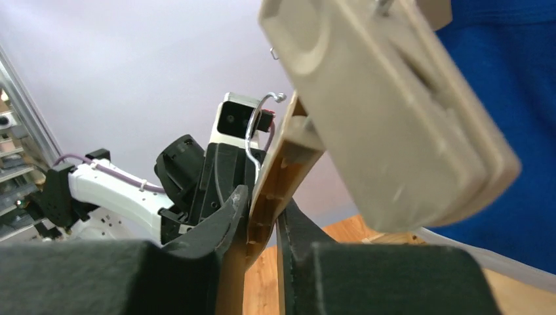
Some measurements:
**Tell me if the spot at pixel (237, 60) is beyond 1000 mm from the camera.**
no

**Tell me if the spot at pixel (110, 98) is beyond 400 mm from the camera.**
yes

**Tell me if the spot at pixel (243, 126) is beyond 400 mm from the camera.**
no

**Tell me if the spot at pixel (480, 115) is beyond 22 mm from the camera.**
yes

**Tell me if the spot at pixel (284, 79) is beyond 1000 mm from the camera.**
no

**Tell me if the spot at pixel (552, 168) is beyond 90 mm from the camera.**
yes

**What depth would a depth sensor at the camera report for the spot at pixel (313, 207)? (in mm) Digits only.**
826

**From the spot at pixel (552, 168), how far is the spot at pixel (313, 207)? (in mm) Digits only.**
666

